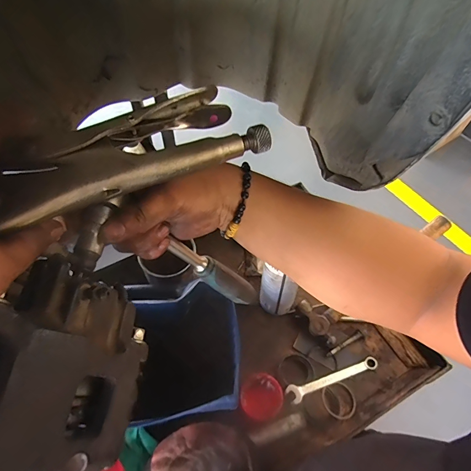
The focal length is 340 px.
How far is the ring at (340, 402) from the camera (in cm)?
57.4
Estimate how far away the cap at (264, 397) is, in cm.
55.1
